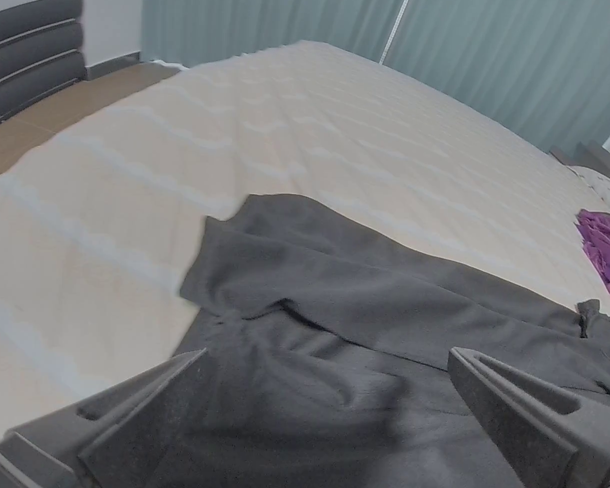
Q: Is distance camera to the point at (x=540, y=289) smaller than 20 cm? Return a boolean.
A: False
